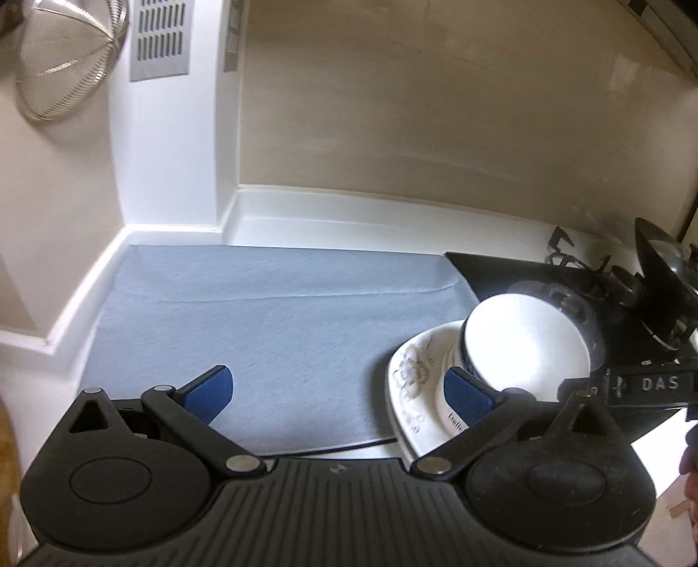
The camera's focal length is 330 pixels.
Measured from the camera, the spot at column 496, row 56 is 15.7 inches away.
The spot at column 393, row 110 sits 18.3 inches from the camera.
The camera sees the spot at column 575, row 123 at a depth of 18.7 inches.
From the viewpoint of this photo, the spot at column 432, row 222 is 23.3 inches away.
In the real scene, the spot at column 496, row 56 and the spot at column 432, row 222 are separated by 13.4 inches, point to point.
